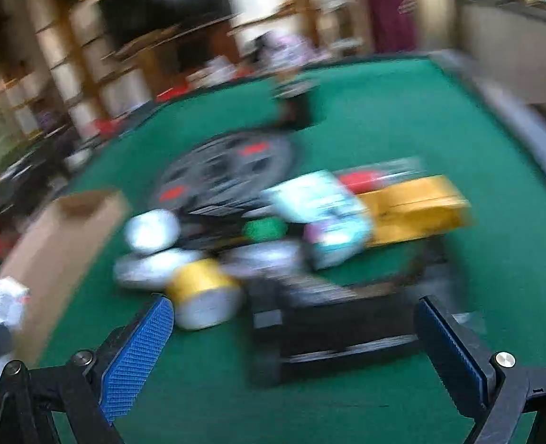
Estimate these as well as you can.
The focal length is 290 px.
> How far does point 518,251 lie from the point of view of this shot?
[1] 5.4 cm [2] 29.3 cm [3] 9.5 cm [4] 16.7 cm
[4] 16.7 cm
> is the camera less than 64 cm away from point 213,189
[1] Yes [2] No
[1] Yes
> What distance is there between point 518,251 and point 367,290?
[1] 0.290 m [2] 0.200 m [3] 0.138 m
[3] 0.138 m
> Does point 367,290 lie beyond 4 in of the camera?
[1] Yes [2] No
[1] Yes
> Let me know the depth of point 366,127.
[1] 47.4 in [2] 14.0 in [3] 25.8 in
[2] 14.0 in
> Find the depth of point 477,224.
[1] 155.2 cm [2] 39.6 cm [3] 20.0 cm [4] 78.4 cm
[3] 20.0 cm
